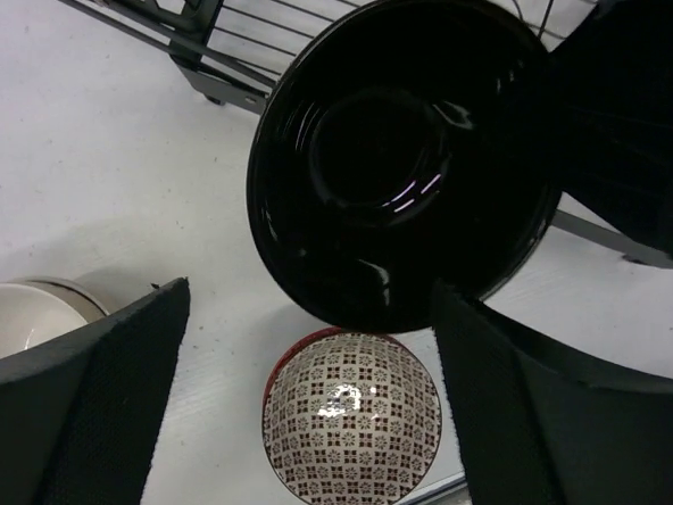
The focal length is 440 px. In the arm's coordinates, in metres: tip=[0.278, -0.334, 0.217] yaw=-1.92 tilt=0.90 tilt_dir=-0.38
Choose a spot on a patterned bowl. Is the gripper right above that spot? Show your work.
Patterned bowl: pixel (351, 413)
Spot straight below the gripper: (305, 308)
Offset right in the picture ≈ 0.028 m
Offset up in the picture ≈ -0.076 m
Picture right, in the arm's axes = (cos(yaw), sin(yaw)) = (cos(-1.92), sin(-1.92)) = (-0.342, -0.940)
Picture up, in the arm's axes = (-sin(yaw), cos(yaw)) = (0.940, -0.342)
Move = offset right · picture right + offset up · picture up = 0.028 · (-0.342, -0.940) + (-0.076) · (0.940, -0.342) = (-0.081, 0.000) m
Goal = tip + move = (0.278, -0.334) + (-0.081, 0.000) = (0.197, -0.334) m
Length of the move = √((-0.081)² + 0.000²) = 0.081 m
Lined up (within 0.02 m)? 0.081 ≥ 0.02, so no
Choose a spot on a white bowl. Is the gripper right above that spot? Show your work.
White bowl: pixel (6, 317)
Spot straight below the gripper: (305, 308)
Offset right in the picture ≈ -0.206 m
Offset up in the picture ≈ -0.023 m
Picture right, in the arm's axes = (cos(yaw), sin(yaw)) = (cos(-1.92), sin(-1.92)) = (-0.342, -0.940)
Picture up, in the arm's axes = (-sin(yaw), cos(yaw)) = (0.940, -0.342)
Move = offset right · picture right + offset up · picture up = -0.206 · (-0.342, -0.940) + (-0.023) · (0.940, -0.342) = (0.049, 0.202) m
Goal = tip + move = (0.278, -0.334) + (0.049, 0.202) = (0.327, -0.132) m
Length of the move = √(0.049² + 0.202²) = 0.208 m
Lined up (within 0.02 m)? 0.208 ≥ 0.02, so no
